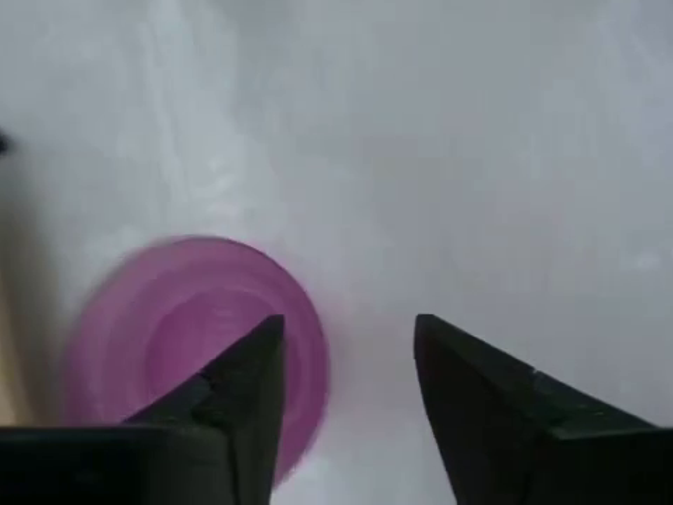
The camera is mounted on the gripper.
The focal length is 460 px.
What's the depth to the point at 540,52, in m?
~0.270m
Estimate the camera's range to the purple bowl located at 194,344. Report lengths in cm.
~24.0cm
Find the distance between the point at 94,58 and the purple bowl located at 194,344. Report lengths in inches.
~7.6in
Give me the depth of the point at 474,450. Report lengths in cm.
~7.7cm
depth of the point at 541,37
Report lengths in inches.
~10.7in
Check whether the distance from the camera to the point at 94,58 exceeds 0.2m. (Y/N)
Y
